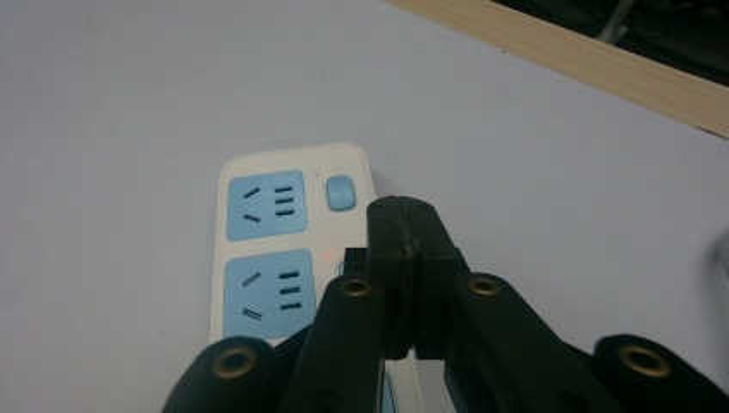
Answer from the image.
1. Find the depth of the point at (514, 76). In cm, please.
25.9 centimetres or so.
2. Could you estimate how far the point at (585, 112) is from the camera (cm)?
23.8 centimetres.
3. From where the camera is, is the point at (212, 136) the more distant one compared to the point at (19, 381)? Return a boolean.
true
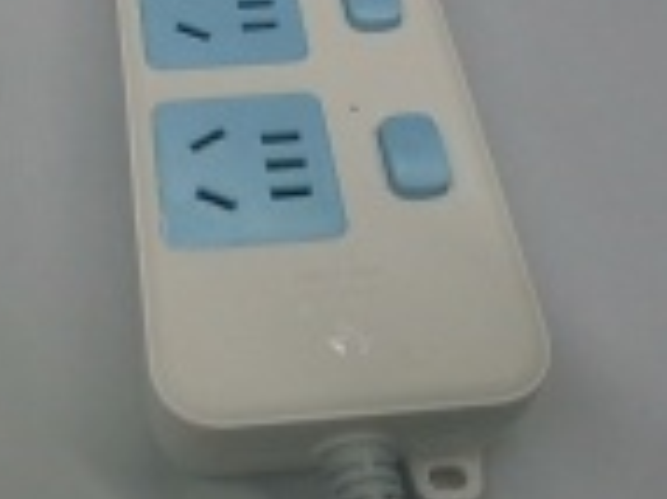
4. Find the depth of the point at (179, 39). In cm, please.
20.8 centimetres or so.
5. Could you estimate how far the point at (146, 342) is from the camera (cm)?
17.6 centimetres.
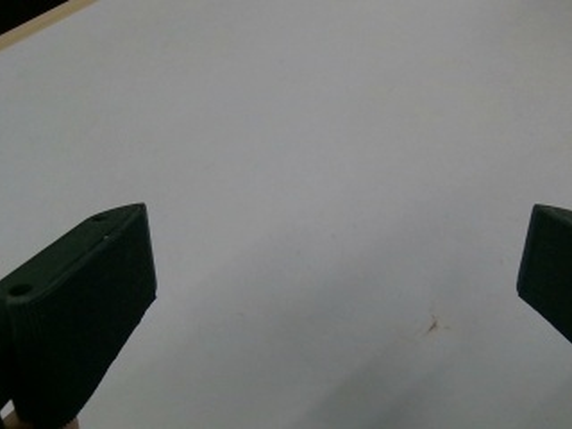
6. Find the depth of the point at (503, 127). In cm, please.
18.4 centimetres or so.
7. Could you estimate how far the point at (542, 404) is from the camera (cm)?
12.2 centimetres.
